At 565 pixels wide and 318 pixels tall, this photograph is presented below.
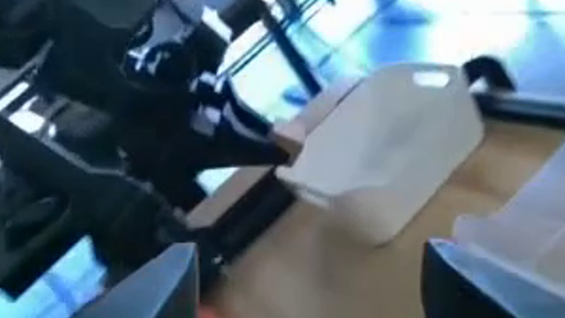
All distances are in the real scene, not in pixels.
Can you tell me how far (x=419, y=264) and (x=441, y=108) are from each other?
17.8 cm

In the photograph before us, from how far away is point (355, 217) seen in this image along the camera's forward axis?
0.594 metres

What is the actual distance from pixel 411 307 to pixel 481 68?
1.020ft

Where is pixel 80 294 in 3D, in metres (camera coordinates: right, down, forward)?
(-0.310, 0.207, 0.920)

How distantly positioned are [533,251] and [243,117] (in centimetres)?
26.2

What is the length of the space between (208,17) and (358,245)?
11.22 inches

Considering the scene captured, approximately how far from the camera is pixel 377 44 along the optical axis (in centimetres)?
336.0

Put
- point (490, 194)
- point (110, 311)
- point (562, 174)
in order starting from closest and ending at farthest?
point (110, 311) < point (562, 174) < point (490, 194)

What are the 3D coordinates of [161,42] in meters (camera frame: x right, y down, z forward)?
(-0.100, -0.095, 0.498)

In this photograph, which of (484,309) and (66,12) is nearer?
(484,309)

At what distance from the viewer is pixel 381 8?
3.708 m

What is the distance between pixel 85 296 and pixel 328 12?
3105mm

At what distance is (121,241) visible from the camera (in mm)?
661

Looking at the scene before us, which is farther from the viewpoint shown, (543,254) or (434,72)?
(434,72)

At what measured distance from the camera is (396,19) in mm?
3464

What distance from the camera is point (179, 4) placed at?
49.7cm

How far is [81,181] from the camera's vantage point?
655mm

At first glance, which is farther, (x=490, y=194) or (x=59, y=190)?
(x=59, y=190)

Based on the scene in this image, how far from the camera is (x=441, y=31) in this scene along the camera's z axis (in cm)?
302.4

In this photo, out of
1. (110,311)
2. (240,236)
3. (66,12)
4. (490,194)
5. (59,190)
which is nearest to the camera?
(110,311)

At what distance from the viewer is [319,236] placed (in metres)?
0.696

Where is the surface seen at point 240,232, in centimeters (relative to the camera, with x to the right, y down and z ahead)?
(-5.4, 9.2, 76.4)

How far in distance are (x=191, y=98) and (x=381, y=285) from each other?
0.246 m
